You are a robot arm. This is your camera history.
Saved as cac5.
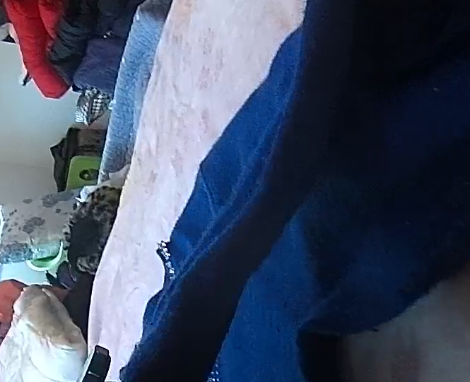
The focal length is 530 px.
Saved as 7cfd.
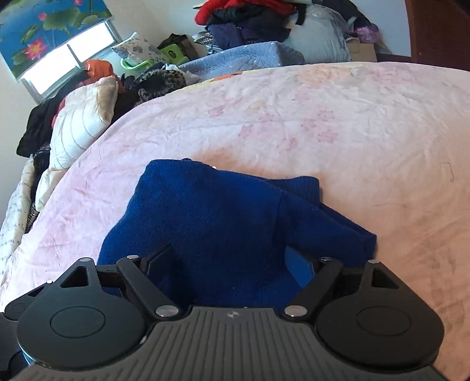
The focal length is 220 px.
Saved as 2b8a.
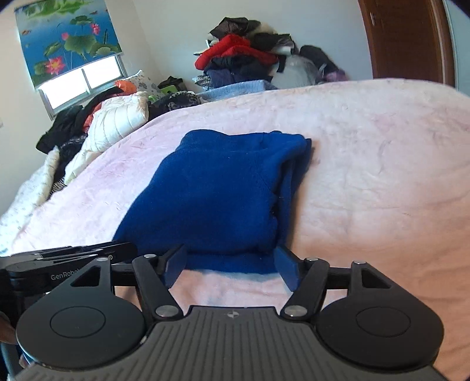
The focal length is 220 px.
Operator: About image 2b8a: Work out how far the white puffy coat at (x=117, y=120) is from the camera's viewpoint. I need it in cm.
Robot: It's about 73.7cm away.
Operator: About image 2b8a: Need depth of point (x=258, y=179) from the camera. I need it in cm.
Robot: 22.2cm from the camera.
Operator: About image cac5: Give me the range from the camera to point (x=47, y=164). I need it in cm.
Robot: Estimated at 293.4cm.
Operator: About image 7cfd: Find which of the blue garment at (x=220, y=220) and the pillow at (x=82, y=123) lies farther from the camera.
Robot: The pillow is further.
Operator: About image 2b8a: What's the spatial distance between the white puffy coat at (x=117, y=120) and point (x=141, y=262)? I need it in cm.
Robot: Estimated: 83.5cm.
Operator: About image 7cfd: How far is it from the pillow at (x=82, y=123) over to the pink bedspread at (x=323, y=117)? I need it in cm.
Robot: ~60.0cm
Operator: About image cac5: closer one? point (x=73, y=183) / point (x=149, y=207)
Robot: Should be point (x=149, y=207).
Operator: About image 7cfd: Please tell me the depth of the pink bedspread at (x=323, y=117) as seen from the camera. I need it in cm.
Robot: 23.7cm or so.
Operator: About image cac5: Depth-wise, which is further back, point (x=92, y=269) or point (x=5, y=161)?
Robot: Point (x=5, y=161) is further away.
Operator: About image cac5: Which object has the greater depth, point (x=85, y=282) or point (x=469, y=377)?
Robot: It's point (x=85, y=282).
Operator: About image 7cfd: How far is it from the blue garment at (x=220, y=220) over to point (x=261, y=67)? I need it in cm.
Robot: Around 56.5cm.
